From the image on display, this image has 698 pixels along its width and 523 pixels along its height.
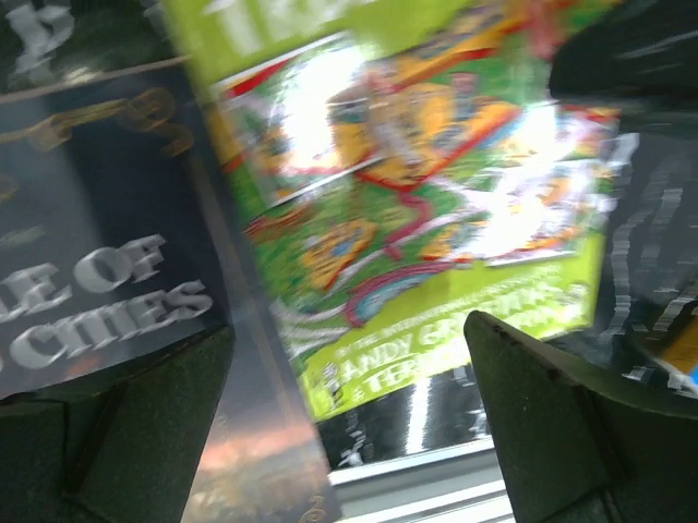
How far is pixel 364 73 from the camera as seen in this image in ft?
0.394

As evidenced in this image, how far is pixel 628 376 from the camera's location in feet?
0.876

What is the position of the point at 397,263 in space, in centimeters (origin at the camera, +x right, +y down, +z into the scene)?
(1.6, -0.1, 14.9)

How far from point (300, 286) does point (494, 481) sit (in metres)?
0.218

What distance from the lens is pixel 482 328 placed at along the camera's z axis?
13.3 cm

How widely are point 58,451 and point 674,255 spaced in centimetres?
27.9

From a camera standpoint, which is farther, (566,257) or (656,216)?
(656,216)

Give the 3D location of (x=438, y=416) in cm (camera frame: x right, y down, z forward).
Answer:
(4.8, 8.2, 22.9)

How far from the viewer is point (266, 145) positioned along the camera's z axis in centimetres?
12.0

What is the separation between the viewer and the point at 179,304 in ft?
0.436

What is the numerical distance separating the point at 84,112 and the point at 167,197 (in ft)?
0.092

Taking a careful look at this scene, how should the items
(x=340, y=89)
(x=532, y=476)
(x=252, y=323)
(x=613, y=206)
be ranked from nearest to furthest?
(x=532, y=476), (x=340, y=89), (x=252, y=323), (x=613, y=206)

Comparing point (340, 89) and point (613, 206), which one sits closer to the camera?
point (340, 89)

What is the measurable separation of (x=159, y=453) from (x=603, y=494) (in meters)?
0.094

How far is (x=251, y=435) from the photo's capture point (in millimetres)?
164

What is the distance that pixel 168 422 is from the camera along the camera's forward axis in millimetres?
105

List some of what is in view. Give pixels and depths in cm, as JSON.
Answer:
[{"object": "green book", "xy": [414, 208], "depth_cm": 14.2}]

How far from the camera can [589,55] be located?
9.7 centimetres
